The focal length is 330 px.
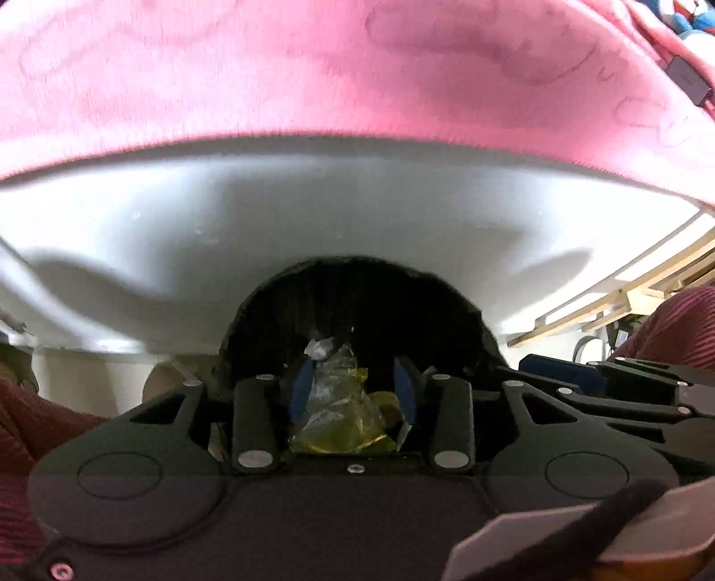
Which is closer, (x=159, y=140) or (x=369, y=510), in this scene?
(x=369, y=510)

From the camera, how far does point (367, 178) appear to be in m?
0.23

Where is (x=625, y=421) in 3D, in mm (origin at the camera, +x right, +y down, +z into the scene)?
(106, 54, 90)

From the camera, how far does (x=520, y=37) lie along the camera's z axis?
0.09 metres

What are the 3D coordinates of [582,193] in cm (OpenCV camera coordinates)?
(22.4, -8.8, 26.6)

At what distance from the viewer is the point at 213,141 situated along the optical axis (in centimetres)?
17.9

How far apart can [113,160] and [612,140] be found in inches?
12.25

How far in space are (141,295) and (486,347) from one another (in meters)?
0.38

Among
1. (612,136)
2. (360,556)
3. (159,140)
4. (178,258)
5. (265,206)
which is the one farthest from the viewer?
(178,258)

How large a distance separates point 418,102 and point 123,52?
117 millimetres

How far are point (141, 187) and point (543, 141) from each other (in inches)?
10.04

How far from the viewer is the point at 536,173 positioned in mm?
239

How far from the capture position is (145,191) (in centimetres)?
20.1

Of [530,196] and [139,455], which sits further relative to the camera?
[530,196]

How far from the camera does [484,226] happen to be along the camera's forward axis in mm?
303

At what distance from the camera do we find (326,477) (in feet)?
0.18

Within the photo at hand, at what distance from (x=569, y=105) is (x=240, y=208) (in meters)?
0.23

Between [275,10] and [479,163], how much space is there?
18.8 cm

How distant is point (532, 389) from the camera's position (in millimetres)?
87

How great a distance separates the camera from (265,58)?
0.10m

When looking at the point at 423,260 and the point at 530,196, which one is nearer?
the point at 530,196

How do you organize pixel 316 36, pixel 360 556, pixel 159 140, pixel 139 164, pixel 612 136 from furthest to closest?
pixel 139 164
pixel 612 136
pixel 159 140
pixel 316 36
pixel 360 556

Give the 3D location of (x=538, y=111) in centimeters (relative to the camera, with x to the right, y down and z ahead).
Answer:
(8.6, -8.0, 12.5)
